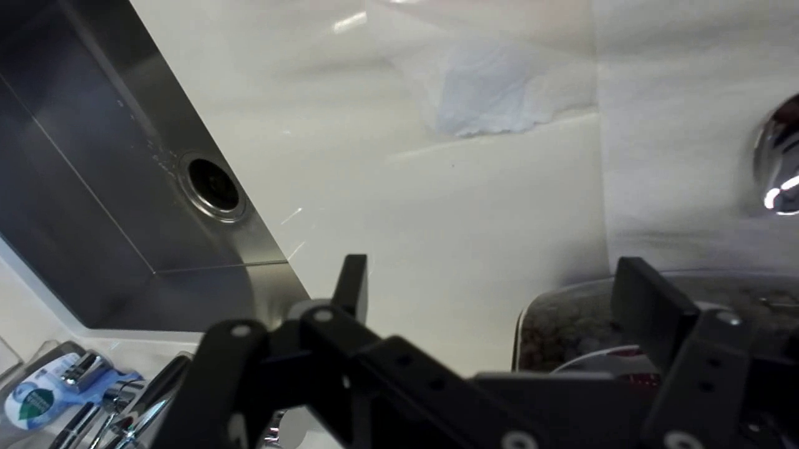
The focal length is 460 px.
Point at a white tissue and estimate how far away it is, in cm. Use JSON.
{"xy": [497, 73], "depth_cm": 23.9}
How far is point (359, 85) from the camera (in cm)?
27.5
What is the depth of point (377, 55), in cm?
25.9
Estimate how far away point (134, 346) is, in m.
0.680
